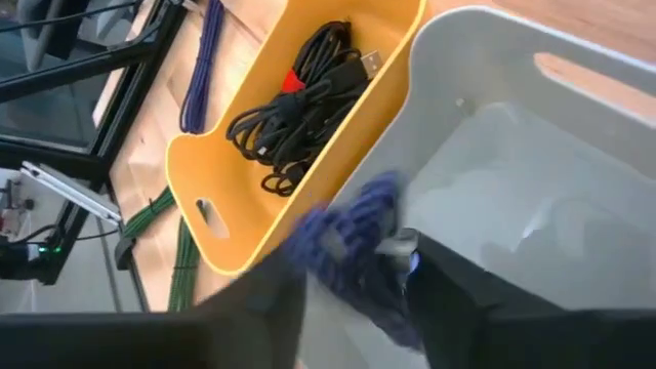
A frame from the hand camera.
Aligning the claw with the grey bin at x=534, y=174 in the tool frame takes four inches to the right and zero inches up.
